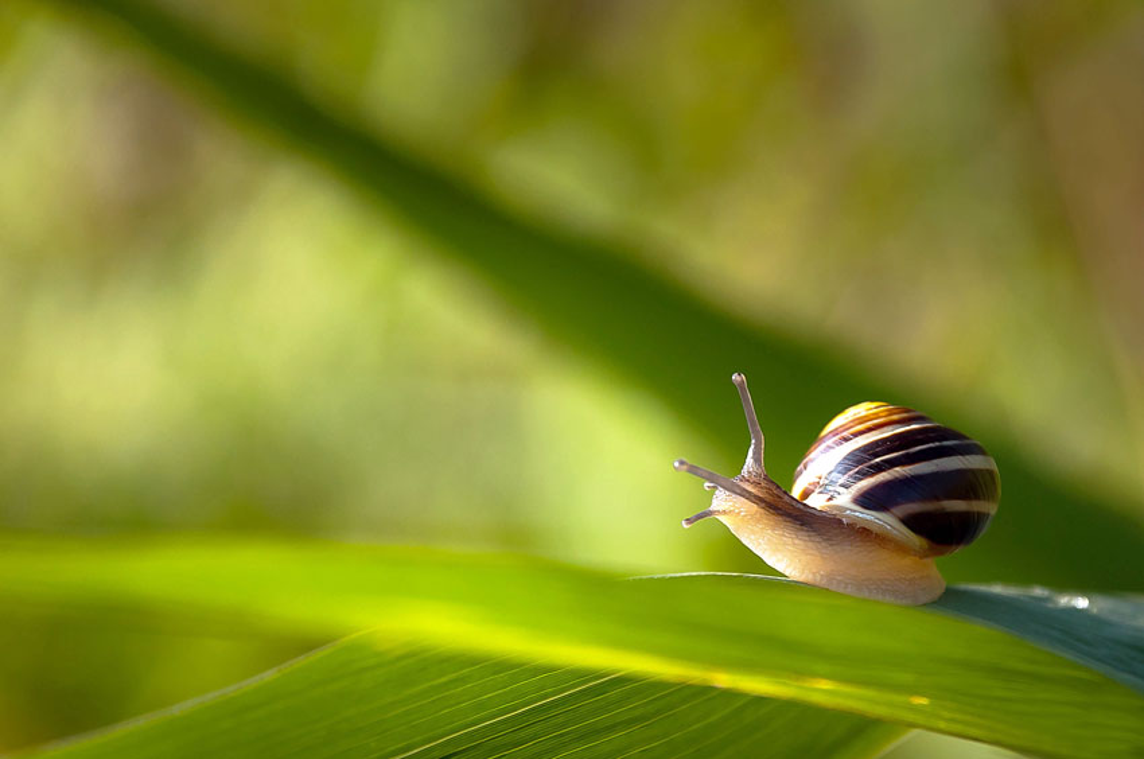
> How much does the striped shell seen at (902, 478) measure along its longest side?
20 mm.
> please estimate depth for the striped shell seen at (902, 478)
Options: 262 mm | 545 mm | 126 mm
126 mm
